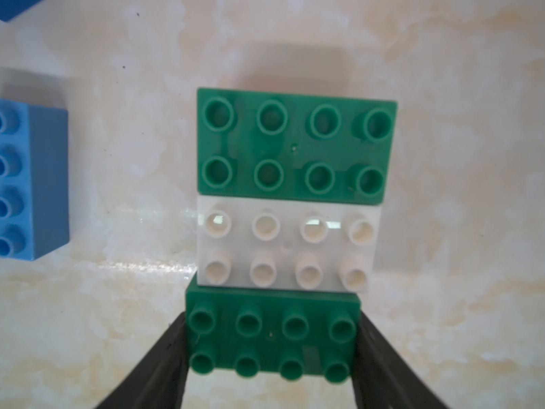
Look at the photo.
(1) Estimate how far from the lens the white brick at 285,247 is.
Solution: 0.081 m
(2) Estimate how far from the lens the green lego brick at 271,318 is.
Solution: 0.083 m
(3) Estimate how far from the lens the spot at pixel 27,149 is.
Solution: 0.091 m
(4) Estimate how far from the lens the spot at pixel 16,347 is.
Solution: 0.132 m
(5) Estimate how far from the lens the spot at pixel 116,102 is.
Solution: 0.105 m
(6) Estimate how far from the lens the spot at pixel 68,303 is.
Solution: 0.127 m
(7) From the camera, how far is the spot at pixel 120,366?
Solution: 0.137 m
